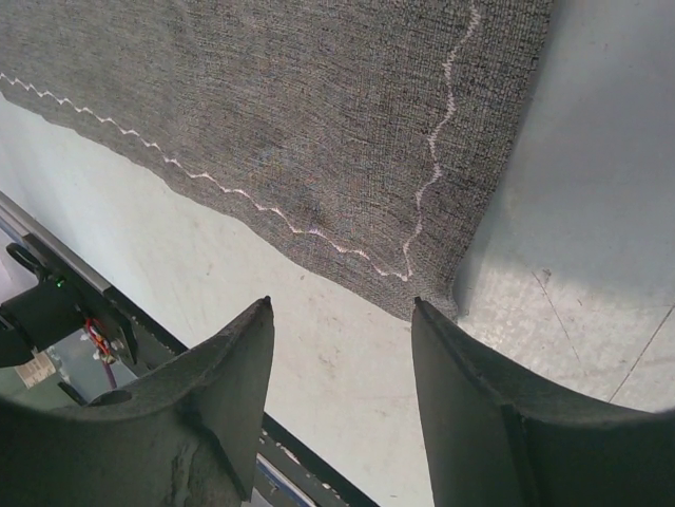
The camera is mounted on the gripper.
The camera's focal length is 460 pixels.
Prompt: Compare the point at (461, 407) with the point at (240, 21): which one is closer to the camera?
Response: the point at (461, 407)

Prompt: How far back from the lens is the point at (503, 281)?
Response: 15.3 cm

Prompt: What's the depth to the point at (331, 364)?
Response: 25.0 cm

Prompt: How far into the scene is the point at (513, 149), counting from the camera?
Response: 12.8 cm

